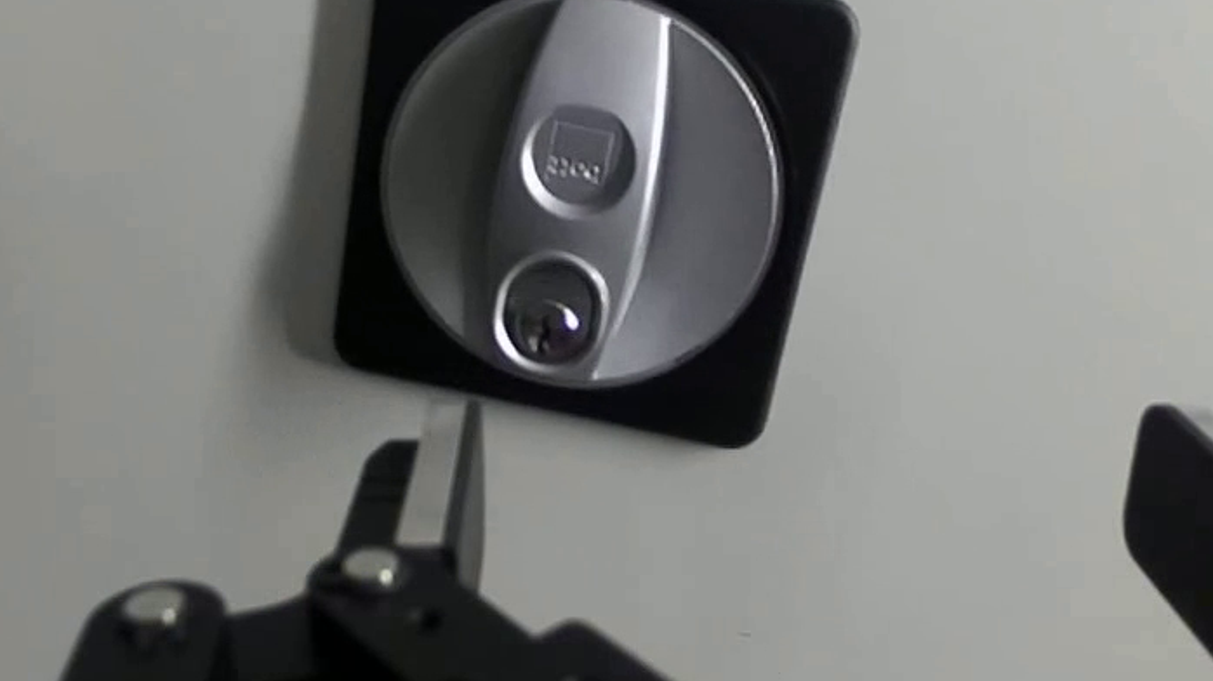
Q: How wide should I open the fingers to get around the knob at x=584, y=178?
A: 7.9 cm
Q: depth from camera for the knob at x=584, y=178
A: I'd estimate 22.6 cm.
